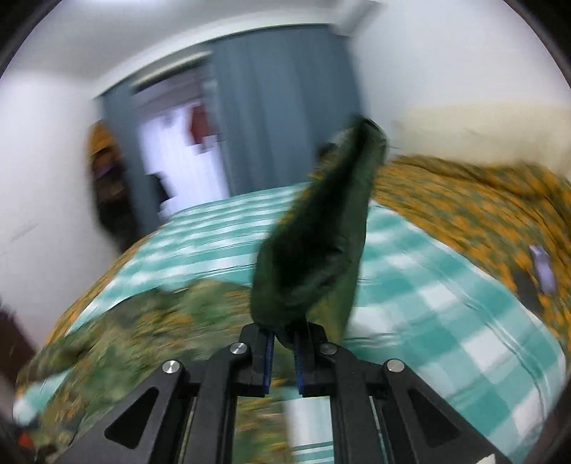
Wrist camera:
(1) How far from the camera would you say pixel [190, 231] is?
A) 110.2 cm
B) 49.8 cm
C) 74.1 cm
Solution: A
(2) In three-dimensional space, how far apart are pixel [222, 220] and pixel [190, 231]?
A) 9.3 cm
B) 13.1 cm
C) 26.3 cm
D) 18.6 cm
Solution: D
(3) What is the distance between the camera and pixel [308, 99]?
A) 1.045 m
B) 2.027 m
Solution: B
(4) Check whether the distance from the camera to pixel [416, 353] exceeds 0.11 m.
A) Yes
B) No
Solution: A
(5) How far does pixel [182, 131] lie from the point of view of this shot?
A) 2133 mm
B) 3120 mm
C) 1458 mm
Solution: B
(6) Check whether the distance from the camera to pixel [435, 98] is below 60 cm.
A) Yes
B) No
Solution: B
